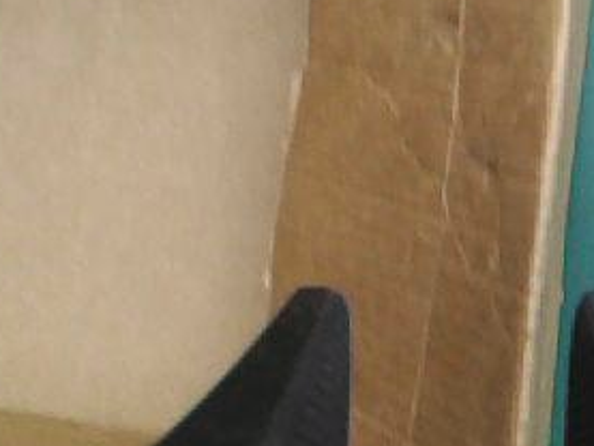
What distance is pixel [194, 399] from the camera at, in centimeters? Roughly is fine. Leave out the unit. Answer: 33
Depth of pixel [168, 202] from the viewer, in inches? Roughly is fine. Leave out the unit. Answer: 13
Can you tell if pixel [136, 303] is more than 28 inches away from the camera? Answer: no
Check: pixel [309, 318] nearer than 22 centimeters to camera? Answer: yes
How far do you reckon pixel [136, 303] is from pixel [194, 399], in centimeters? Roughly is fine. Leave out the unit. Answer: 3
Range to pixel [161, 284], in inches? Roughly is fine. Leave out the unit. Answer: 13
